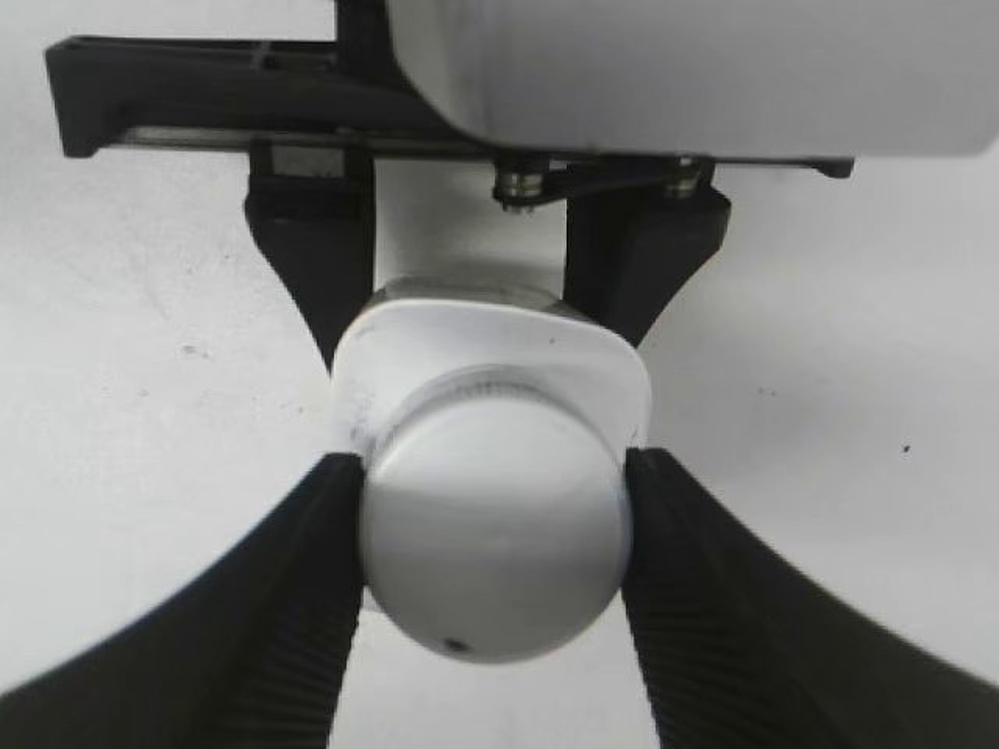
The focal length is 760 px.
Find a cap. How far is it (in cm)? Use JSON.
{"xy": [490, 539], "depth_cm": 9.9}
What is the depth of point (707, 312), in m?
0.227
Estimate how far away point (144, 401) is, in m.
0.220
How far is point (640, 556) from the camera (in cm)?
10.7
